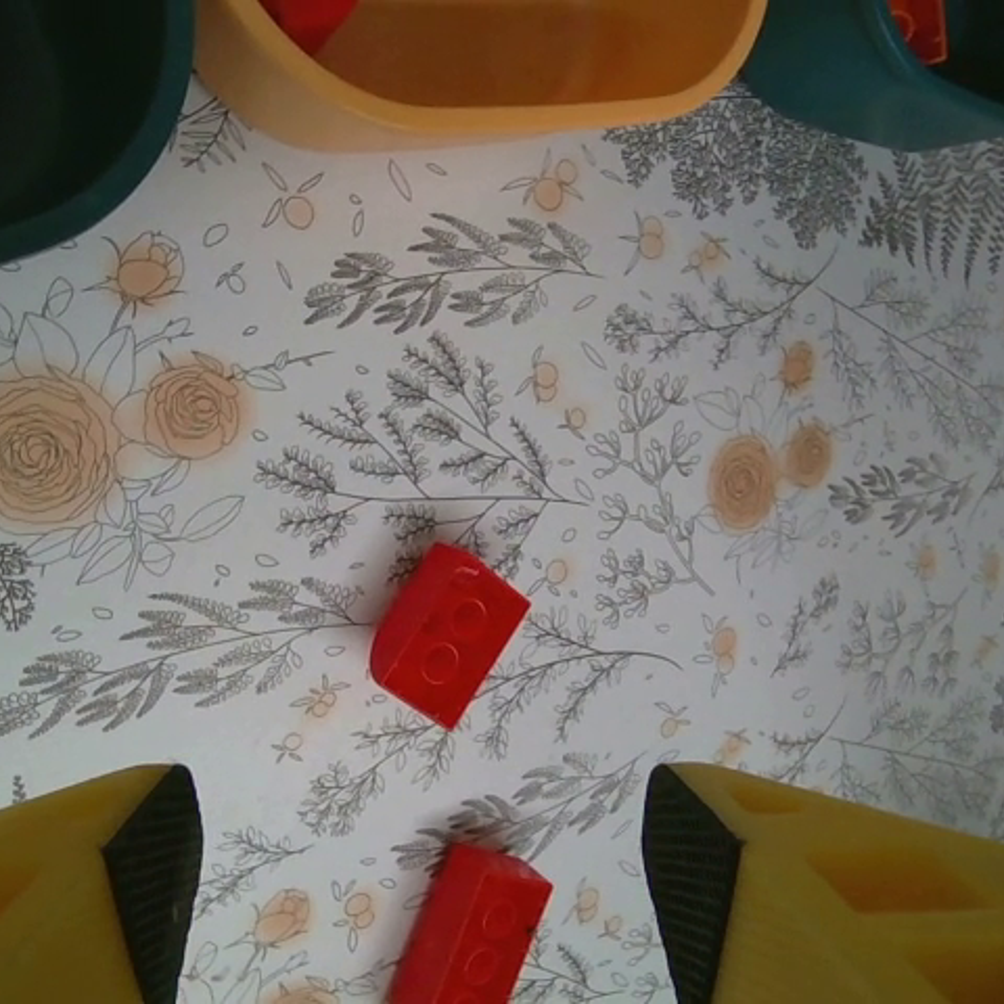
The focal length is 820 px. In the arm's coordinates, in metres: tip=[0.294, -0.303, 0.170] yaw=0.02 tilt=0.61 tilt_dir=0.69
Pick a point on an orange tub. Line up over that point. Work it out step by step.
Orange tub: pixel (413, 72)
Spot straight below the gripper: (157, 589)
Offset right in the picture ≈ 0.079 m
Offset up in the picture ≈ 0.150 m
Picture right, in the arm's axes = (cos(yaw), sin(yaw)) = (cos(0.02), sin(0.02)) = (1.000, 0.020)
Picture up, in the arm's axes = (-sin(yaw), cos(yaw)) = (-0.020, 1.000)
Move = offset right × picture right + offset up × picture up = 0.079 × (1.000, 0.020) + 0.150 × (-0.020, 1.000) = (0.076, 0.152) m
New position = tip + move = (0.294, -0.303) + (0.076, 0.152) = (0.370, -0.151) m
Length of the move = √(0.076² + 0.152²) = 0.170 m
Lined up before moving (within 0.02 m)? 0.170 ≥ 0.02, so no
